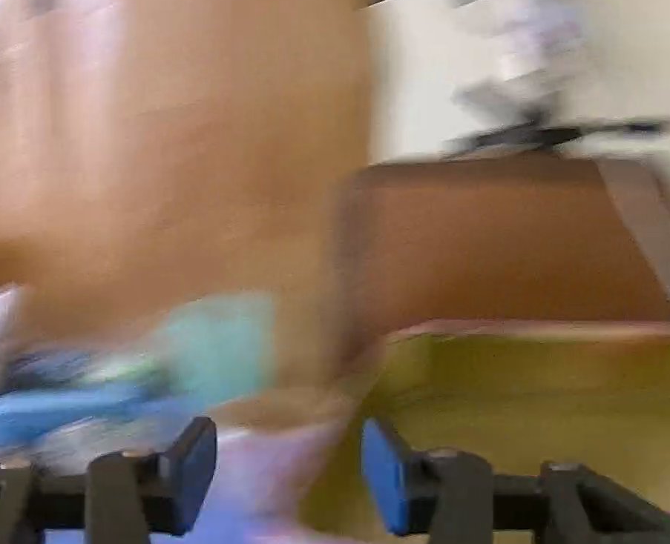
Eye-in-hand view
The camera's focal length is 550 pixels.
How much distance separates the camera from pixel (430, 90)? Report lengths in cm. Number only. 50.5
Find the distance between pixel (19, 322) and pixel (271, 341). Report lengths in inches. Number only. 11.4
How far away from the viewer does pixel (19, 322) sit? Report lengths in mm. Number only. 549
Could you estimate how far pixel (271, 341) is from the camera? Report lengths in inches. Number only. 22.0
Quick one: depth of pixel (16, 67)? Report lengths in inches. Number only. 22.8
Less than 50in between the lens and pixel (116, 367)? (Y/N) Y
